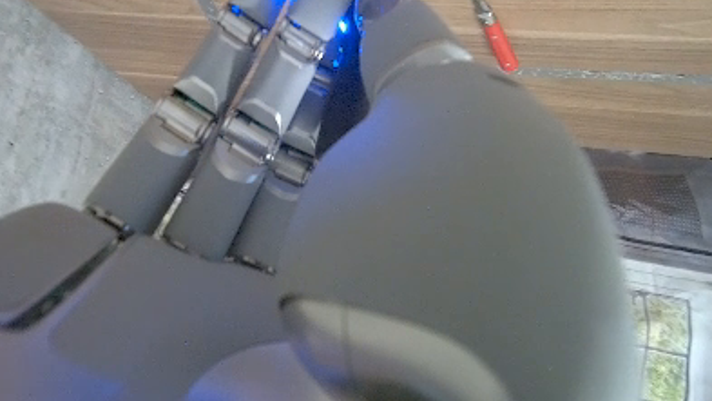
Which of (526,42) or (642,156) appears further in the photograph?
(642,156)

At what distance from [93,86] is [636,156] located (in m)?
0.885

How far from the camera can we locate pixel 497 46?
1.391 feet

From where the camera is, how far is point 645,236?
27.21 inches

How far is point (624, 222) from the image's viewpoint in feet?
2.277

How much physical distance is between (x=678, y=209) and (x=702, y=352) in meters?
0.186

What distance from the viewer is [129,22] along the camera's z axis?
0.430 m

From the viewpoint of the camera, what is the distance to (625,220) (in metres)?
0.695

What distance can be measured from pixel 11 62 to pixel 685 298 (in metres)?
0.931

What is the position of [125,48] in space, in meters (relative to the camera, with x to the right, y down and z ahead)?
(-0.316, -0.193, 0.494)

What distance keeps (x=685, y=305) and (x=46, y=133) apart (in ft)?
2.967

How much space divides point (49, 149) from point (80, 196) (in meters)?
0.092

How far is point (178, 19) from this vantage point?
419 millimetres

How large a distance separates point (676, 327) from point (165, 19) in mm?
780

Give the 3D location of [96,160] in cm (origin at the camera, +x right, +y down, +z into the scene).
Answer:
(-40.6, -5.7, 56.7)

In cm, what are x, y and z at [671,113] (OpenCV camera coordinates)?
(39.7, -10.8, 59.8)

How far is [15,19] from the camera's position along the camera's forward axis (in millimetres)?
385

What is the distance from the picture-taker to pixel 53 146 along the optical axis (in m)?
0.473

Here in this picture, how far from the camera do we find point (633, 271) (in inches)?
26.69
